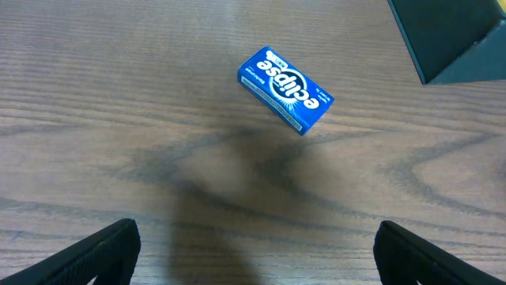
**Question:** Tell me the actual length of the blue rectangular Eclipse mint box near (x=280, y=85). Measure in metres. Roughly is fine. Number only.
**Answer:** 0.08

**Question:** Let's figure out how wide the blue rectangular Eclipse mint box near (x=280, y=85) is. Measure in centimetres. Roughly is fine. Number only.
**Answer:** 4

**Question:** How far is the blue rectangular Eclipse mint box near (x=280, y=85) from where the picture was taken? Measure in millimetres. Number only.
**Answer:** 210

